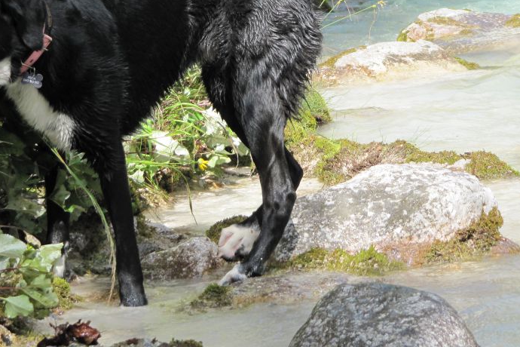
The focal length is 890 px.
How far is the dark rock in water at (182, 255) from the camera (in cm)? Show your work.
Opposite edges: (144, 276), (217, 248)
True span ~ 33.5 cm
Span in the image = sqrt((217 - 144)**2 + (276 - 248)**2) = 78 px
Depth = focal length * true span / span in the image = 890 * 33.5 / 78 = 382.2 cm
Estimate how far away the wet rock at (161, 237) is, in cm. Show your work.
Opposite edges: (136, 237), (187, 237)
True span ~ 22.9 cm
Span in the image = 187 - 136 = 51 px
Depth = focal length * true span / span in the image = 890 * 22.9 / 51 = 399.6 cm
